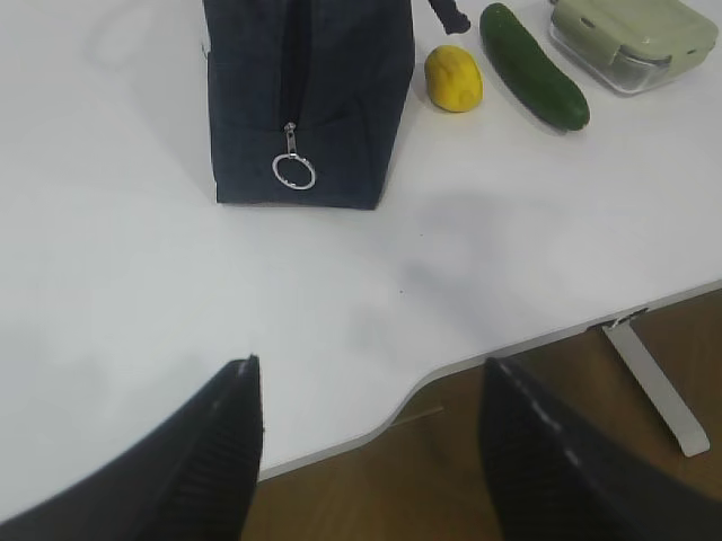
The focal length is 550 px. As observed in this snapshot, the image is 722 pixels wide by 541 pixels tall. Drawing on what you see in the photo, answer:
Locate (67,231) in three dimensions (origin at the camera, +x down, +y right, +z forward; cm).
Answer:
(-1.6, -22.8, 43.4)

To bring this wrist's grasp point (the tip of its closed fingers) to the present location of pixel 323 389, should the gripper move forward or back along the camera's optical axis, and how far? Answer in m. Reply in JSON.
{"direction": "forward", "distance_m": 0.244}

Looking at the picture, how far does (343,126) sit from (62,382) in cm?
25.3

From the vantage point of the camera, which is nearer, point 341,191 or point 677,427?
point 341,191

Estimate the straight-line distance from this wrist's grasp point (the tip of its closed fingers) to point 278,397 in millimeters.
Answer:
254

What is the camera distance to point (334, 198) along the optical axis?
1.444 ft

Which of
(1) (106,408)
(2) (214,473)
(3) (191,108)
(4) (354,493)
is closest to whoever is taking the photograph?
(2) (214,473)

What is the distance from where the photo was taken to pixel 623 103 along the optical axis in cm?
55.7

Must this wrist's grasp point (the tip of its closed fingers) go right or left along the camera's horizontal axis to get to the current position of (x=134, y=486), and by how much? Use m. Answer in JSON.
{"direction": "left", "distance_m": 0.032}

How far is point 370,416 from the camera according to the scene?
1.164 feet

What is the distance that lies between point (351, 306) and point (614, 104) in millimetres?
354

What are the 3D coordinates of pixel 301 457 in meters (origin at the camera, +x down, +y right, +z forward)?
(0.124, -0.036, 0.338)

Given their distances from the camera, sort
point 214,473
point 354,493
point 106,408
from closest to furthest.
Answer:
point 214,473, point 106,408, point 354,493

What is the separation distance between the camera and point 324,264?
425mm

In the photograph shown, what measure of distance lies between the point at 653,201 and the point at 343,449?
1.102 feet

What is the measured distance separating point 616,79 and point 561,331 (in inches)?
11.55

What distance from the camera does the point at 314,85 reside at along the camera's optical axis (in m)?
0.360

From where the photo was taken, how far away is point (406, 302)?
40.7 centimetres

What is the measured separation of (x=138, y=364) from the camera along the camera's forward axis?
1.214 feet

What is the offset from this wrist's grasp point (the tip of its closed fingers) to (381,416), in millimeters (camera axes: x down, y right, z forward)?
(73, 11, 234)

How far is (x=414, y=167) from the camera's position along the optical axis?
1.616 ft

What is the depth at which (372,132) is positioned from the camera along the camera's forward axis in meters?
0.423

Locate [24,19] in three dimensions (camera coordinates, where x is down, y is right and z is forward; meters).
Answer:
(-0.253, -0.367, 0.608)

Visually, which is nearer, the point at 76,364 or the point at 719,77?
the point at 76,364

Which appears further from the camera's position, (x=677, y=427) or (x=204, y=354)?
(x=677, y=427)

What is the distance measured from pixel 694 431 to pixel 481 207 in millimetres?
958

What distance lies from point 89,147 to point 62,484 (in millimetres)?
290
